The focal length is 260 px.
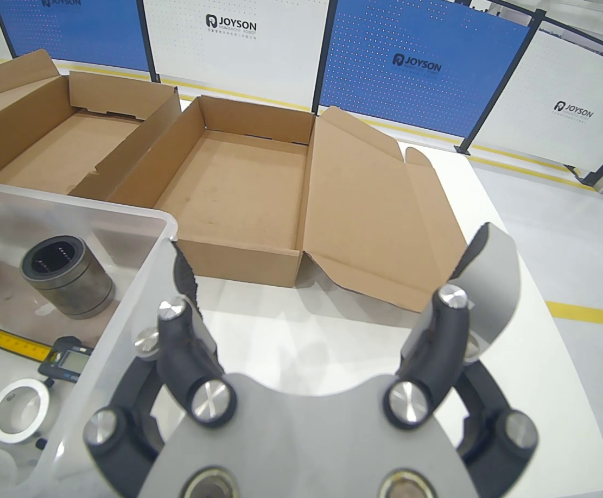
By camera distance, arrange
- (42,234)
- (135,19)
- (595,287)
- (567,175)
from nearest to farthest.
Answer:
(42,234), (595,287), (135,19), (567,175)

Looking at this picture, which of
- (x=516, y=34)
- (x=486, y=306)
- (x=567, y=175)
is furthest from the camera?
(x=567, y=175)

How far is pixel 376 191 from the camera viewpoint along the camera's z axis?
0.390 metres

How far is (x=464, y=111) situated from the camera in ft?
6.759

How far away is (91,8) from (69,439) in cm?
309.9

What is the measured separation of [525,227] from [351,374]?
2.064 meters

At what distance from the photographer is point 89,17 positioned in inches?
74.44

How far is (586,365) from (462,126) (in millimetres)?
1975

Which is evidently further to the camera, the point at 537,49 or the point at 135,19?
the point at 135,19

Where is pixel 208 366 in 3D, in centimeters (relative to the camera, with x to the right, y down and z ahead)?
(-2.4, 3.1, 7.2)

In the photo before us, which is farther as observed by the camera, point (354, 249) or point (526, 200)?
point (526, 200)

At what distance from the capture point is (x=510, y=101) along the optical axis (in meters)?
1.915

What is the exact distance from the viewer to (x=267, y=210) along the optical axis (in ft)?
1.255

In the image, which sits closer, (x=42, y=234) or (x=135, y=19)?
(x=42, y=234)

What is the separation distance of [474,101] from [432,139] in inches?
17.44

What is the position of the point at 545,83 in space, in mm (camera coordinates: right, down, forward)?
(1936, -1298, 1754)

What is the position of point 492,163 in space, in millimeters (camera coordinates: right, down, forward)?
(1723, -765, 2166)

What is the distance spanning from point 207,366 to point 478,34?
256.9cm

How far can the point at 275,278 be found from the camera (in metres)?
0.303

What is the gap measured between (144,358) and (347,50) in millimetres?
2427

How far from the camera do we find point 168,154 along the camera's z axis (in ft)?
1.235

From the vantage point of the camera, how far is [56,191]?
0.352 m

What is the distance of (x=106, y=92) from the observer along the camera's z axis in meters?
0.443
